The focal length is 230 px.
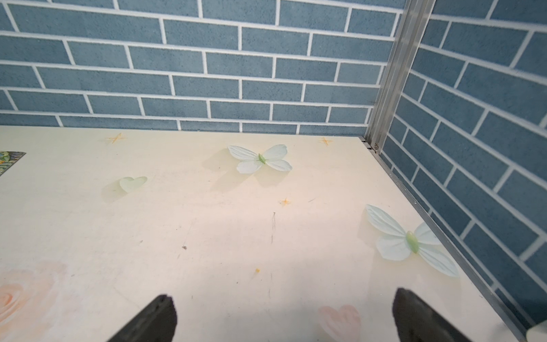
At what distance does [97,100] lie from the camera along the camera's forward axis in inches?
17.20

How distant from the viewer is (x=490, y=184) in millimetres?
285

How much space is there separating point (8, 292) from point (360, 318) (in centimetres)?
30.4

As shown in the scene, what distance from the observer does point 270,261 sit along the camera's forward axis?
0.795 feet

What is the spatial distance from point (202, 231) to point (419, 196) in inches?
14.69

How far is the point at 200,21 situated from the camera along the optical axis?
0.378 meters

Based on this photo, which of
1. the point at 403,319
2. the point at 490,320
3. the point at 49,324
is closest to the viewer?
the point at 403,319

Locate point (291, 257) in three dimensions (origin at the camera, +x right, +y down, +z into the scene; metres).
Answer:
(0.020, 0.087, 0.247)

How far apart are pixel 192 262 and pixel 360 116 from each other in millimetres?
423

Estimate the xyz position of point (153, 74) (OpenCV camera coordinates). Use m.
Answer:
(-0.217, -0.163, 0.420)

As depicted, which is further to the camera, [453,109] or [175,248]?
[453,109]

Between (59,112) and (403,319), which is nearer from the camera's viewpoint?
(403,319)

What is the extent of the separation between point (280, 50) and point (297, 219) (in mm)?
284

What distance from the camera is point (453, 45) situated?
333 millimetres

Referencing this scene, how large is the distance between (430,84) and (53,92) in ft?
2.169

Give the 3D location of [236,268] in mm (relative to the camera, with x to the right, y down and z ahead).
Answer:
(-37, 92, 233)

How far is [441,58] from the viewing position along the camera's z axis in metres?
0.353

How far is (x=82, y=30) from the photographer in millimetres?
377

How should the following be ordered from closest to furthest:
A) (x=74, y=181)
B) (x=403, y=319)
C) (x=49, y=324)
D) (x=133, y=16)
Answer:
1. (x=403, y=319)
2. (x=49, y=324)
3. (x=74, y=181)
4. (x=133, y=16)

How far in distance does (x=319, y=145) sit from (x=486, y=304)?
0.301 metres

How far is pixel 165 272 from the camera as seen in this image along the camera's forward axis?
0.734 feet

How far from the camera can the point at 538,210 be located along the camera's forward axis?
23.7 centimetres
